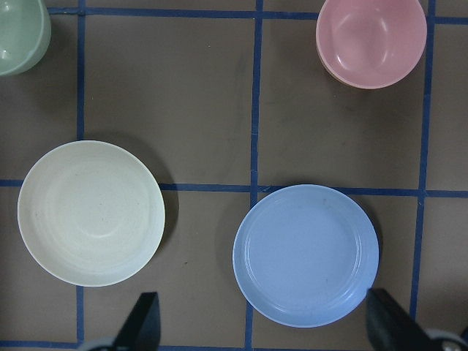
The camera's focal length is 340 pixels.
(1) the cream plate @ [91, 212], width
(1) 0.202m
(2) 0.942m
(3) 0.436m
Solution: 1
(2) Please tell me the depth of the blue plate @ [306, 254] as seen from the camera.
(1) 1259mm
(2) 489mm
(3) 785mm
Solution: 2
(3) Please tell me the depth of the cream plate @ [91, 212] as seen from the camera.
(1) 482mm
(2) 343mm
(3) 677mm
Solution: 1
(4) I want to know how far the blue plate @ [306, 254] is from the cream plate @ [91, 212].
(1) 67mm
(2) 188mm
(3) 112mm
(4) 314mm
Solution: 4
